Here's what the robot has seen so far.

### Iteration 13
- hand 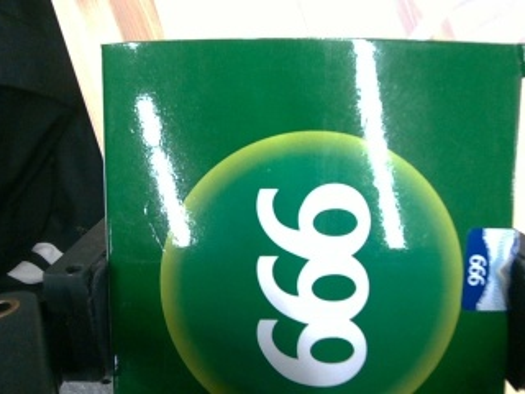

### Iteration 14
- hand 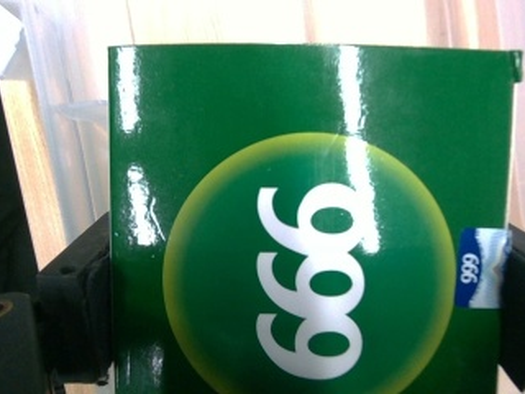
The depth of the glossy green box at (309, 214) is 66 mm.
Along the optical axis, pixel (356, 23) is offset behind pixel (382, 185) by 131 mm.
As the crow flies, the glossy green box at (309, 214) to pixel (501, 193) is 37 mm.
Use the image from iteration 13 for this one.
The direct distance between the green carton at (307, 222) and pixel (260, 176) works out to 12 mm.
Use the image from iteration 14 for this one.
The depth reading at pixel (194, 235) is 67 mm.
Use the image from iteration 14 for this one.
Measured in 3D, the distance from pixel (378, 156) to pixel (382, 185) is 5 mm.
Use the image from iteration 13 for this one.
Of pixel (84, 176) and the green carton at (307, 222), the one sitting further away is pixel (84, 176).
